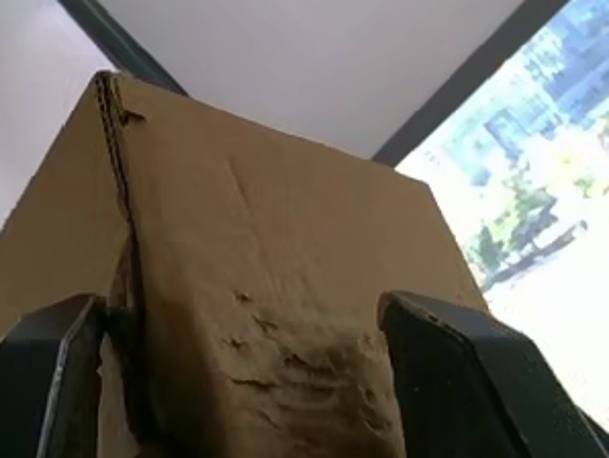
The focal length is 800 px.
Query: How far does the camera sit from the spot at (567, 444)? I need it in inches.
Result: 2.7
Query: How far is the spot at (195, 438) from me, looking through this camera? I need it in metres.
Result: 0.086
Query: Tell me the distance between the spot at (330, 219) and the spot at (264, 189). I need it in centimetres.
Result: 1.3
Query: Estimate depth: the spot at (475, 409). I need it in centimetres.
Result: 7.6
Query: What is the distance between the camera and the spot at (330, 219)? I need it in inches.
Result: 5.0
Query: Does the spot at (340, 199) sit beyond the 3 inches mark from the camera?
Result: Yes
